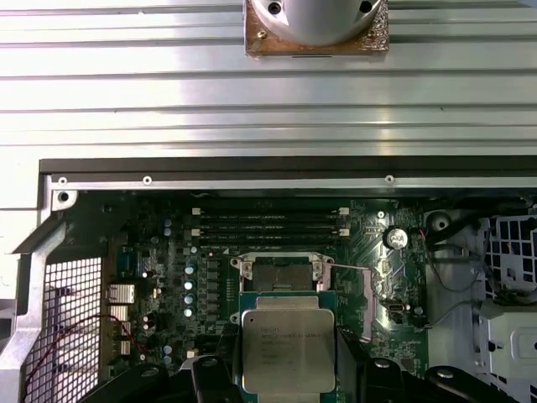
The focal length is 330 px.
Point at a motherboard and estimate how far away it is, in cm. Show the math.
Location: (200, 256)
Opposite edges: (113, 282), (426, 286)
Size in the image = √((426 − 113)² + (286 − 282)²) = 313 px
Physical size ≈ 30.2 cm
Depth = focal length × physical size ÷ size in the image = 330 × 30.2 ÷ 313 = 31.8 cm
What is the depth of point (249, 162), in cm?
18.8
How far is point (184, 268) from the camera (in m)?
0.332
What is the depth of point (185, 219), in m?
0.336
